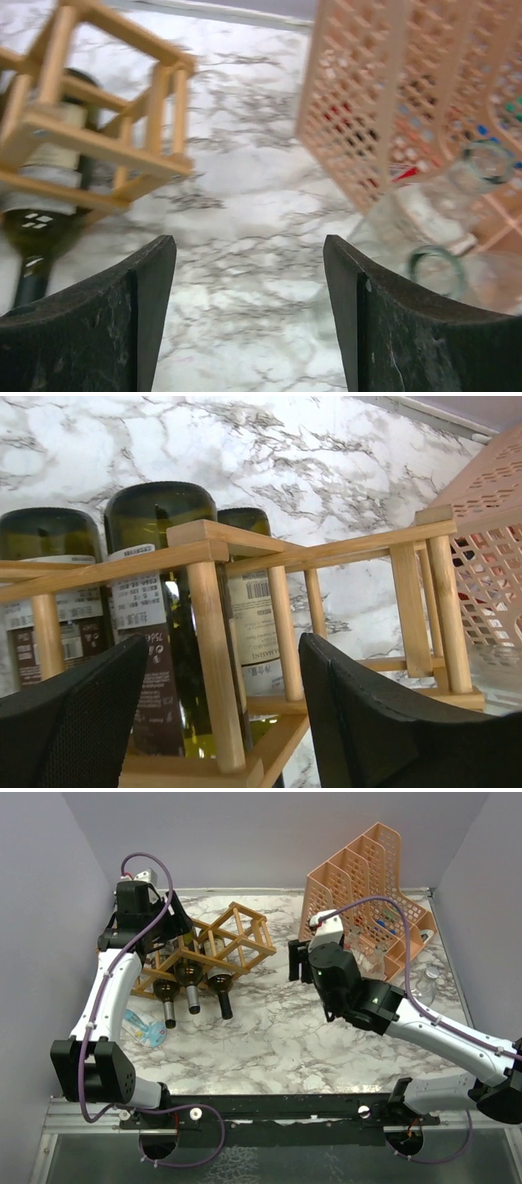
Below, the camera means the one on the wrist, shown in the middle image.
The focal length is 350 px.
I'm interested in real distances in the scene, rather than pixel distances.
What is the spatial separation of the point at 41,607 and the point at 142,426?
10.60 inches

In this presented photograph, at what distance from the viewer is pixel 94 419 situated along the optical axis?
1.176ft

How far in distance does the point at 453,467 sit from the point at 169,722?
1.955 feet

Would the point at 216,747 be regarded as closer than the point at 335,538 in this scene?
Yes

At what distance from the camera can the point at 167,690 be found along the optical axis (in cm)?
19.3

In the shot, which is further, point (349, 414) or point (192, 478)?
point (349, 414)

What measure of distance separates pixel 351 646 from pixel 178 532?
36.6cm

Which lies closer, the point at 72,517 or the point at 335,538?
the point at 72,517

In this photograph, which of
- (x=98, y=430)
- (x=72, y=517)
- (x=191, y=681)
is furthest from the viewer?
(x=98, y=430)

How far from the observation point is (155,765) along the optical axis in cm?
16.9

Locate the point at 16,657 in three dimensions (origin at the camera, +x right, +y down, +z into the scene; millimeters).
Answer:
(-170, 45, 233)

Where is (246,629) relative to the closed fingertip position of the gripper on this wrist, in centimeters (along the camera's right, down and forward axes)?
(0.4, 1.0, 13.9)

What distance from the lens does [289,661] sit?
9.83 inches

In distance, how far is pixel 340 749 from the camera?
9.4 centimetres

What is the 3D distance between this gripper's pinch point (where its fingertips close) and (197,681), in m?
0.06

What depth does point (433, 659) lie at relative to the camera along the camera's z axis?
311 millimetres

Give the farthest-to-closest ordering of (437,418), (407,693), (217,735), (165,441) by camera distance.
1. (437,418)
2. (165,441)
3. (217,735)
4. (407,693)

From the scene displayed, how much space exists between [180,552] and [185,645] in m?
0.06

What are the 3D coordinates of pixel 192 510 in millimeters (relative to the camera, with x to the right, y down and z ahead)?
(-40, -48, 207)

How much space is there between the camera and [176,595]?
0.20 meters

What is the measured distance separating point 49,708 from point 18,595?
15.0 cm

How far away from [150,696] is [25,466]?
0.28 m

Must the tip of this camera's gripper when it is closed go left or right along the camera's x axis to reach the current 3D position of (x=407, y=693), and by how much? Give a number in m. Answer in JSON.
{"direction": "right", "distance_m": 0.052}

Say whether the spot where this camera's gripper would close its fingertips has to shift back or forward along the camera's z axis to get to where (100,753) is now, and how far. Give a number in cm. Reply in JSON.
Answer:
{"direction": "back", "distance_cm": 5.3}

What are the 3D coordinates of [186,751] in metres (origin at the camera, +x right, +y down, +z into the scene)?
(-0.041, 0.088, 0.191)

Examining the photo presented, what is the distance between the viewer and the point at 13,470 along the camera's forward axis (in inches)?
12.73

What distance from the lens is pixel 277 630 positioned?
252 mm
